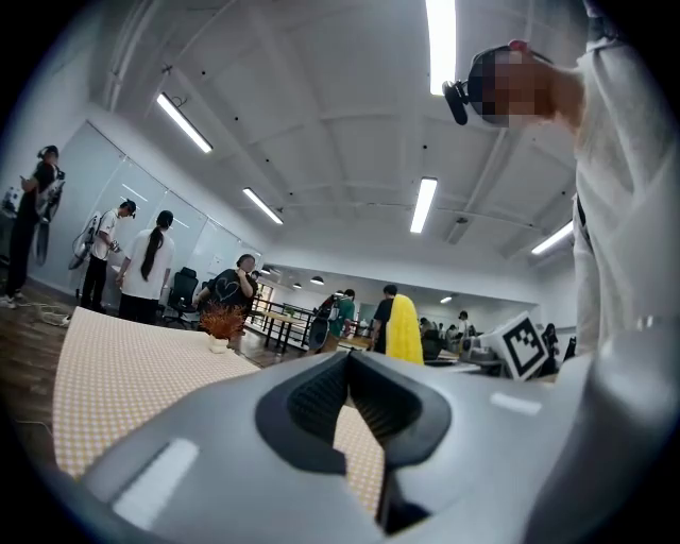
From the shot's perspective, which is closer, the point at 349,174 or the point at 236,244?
the point at 349,174

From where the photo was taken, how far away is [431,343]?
255.9 centimetres

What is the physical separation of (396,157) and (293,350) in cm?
438.4

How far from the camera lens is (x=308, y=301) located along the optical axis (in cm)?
556.5

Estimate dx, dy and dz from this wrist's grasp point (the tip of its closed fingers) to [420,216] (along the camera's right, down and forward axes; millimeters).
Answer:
(1179, -895, 2165)

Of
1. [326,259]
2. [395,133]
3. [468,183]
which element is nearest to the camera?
[395,133]

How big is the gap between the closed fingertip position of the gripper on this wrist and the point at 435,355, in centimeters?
300.7

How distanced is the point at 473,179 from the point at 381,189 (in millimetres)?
1750

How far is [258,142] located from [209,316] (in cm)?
328.3

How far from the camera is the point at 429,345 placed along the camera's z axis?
8.431ft

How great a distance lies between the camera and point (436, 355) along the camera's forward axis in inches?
89.49

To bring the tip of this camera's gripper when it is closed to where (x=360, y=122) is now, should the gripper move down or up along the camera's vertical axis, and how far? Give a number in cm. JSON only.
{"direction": "up", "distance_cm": 223.5}

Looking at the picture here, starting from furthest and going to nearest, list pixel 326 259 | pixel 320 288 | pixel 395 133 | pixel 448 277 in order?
pixel 320 288, pixel 326 259, pixel 448 277, pixel 395 133

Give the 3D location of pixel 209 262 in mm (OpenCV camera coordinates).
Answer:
(-2985, -168, 2975)

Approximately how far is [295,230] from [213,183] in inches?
103.57

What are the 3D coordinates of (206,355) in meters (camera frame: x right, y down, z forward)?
(-0.657, 0.409, 0.577)

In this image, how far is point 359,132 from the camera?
6.598 ft

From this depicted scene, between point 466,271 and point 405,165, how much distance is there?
283.3cm

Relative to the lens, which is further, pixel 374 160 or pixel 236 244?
pixel 236 244

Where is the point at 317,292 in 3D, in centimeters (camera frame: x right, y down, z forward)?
(-92.8, 78.8, 557.0)

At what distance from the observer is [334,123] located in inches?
76.34

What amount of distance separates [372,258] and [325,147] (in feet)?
8.74

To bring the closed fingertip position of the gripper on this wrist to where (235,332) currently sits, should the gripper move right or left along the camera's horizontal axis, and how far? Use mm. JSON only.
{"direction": "left", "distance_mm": 576}

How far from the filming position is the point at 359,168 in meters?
2.71

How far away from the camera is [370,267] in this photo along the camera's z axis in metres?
3.94

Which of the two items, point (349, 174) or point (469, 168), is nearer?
point (469, 168)

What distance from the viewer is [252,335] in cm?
352.9
